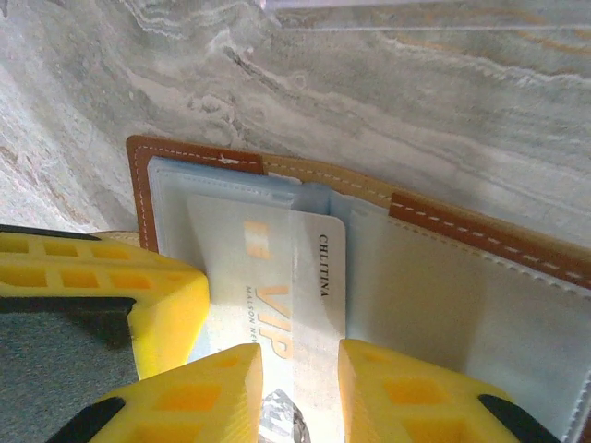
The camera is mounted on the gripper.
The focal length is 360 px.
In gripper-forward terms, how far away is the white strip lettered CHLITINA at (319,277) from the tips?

Along where the gripper points, the separation between its tips and the white strip lettered CHLITINA at (319,277) is 1 cm.

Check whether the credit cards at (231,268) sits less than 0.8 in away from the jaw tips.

No

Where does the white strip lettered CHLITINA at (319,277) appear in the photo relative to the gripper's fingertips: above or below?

In the photo, the white strip lettered CHLITINA at (319,277) is above the gripper's fingertips.

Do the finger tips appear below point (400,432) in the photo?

No.

